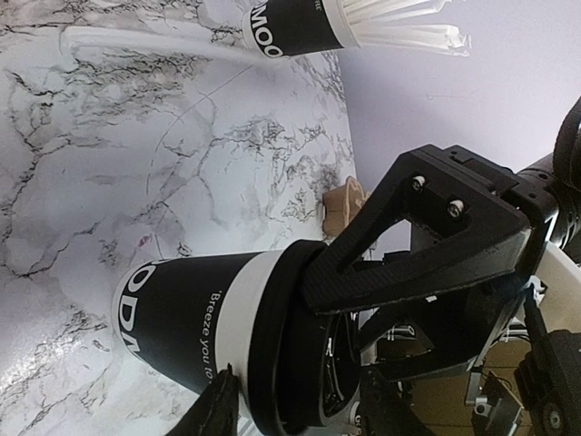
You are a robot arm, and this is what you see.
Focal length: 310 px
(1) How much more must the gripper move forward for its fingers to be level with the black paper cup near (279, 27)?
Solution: 0.248 meters in the pointing direction.
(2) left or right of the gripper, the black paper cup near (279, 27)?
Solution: Looks like left.
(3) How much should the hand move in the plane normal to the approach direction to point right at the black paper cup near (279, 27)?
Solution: It's 0.018 meters left and 0.153 meters up in the gripper's frame.
